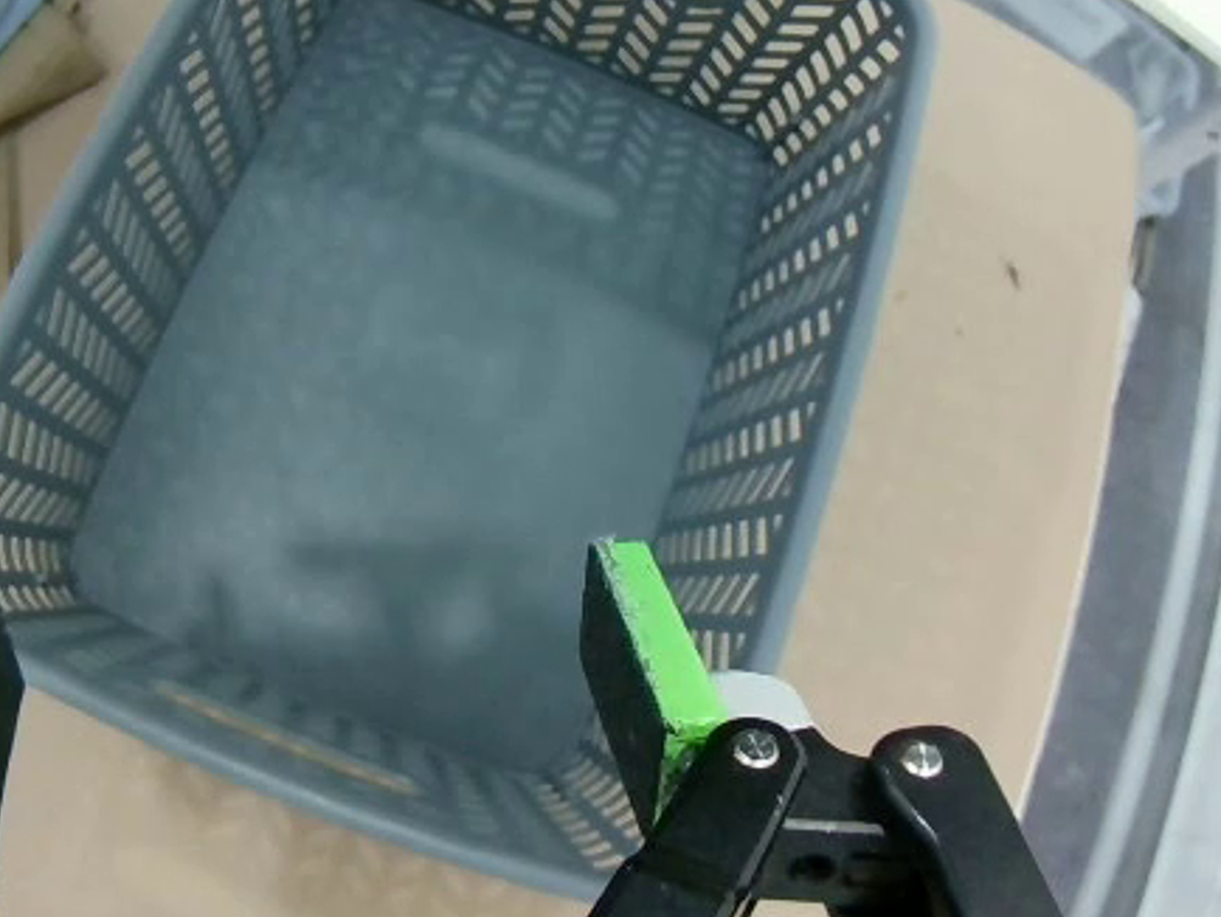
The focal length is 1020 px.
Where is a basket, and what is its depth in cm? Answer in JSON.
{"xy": [462, 248], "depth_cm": 40.9}
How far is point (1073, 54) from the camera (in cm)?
143.2
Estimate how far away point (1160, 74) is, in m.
1.380
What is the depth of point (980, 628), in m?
0.397
